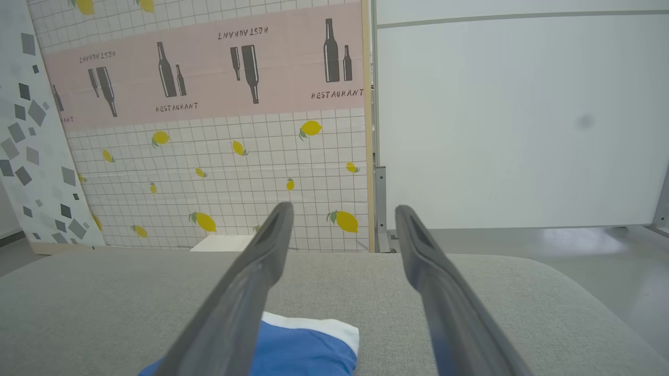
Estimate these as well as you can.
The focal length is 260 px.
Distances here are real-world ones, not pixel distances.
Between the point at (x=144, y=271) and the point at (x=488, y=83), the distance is 115.1 cm.
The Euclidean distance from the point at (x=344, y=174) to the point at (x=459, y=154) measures 47.1 cm.
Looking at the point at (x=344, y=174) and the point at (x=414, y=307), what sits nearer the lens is the point at (x=414, y=307).
